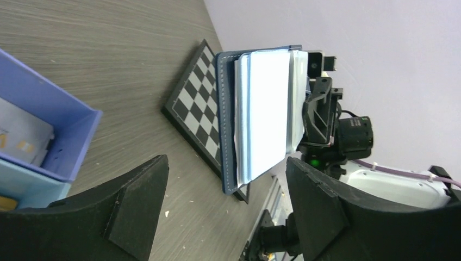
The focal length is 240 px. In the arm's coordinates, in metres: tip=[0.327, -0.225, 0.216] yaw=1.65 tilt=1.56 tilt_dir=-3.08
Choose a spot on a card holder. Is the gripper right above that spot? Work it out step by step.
Card holder: pixel (226, 58)
Going straight down, the gripper lands at: (57, 218)
Offset right in the image: about -0.035 m (measured in the arm's xy plane; from this camera angle, the point appears right of the landing spot)
Offset up in the image: about 0.047 m
Image right, in the arm's axes = (cos(yaw), sin(yaw)) = (cos(1.65), sin(1.65)) = (-0.079, 0.997)
Image up, in the arm's axes = (-sin(yaw), cos(yaw)) = (-0.997, -0.079)
Move = offset right * image right + offset up * image up = -0.035 * (-0.079, 0.997) + 0.047 * (-0.997, -0.079) = (-0.044, -0.039) m
Goal = tip + move = (0.327, -0.225) + (-0.044, -0.039) = (0.283, -0.264) m
Distance to move = sqrt((-0.044)^2 + (-0.039)^2) = 0.059 m
Lined up (within 0.02 m)? 0.059 >= 0.02, so no
